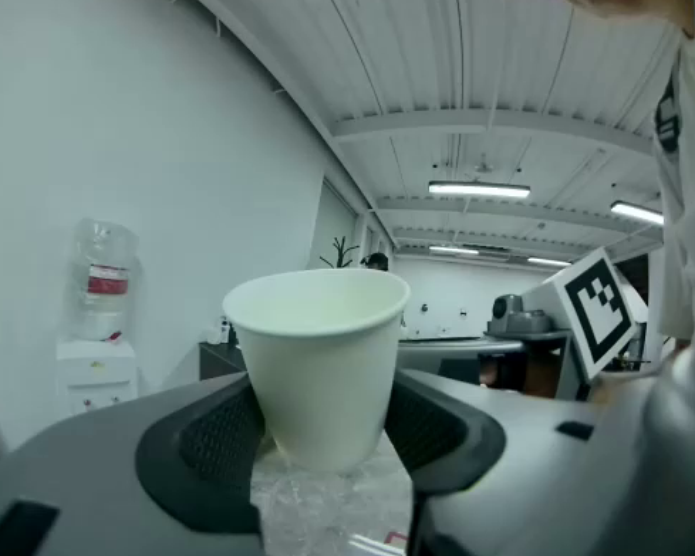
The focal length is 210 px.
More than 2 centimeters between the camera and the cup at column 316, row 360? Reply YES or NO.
YES
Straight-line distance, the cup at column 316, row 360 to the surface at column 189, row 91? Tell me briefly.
Roughly 150 centimeters.
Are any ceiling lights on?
Yes, several ceiling lights are on.
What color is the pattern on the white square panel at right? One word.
Black
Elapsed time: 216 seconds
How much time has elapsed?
216 seconds
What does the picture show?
A gripper holds a plain white cup in a white-walled room with a water dispenser on the left and long ceiling lights.
